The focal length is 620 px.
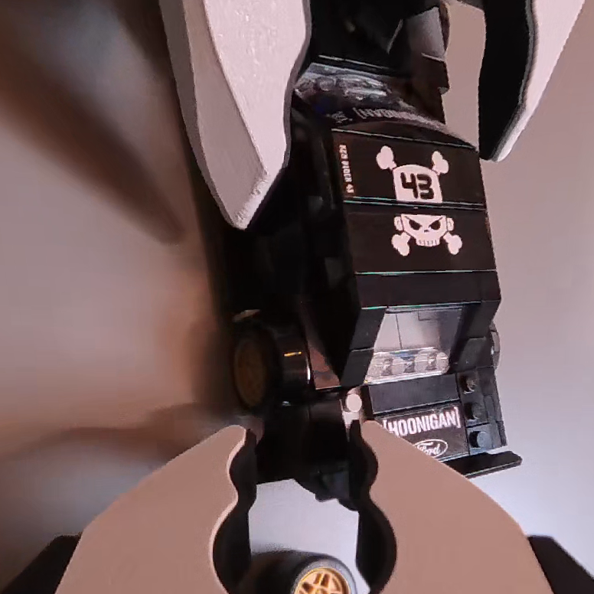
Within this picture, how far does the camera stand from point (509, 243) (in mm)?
239

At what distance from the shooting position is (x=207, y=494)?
0.099 m

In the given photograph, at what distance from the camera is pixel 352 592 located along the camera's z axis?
6.01 inches

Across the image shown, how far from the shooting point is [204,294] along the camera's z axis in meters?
0.176

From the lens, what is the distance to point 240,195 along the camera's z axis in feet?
0.499

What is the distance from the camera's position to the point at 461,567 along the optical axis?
0.081 meters

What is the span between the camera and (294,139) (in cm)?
16.6

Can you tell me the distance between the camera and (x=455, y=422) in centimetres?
16.9
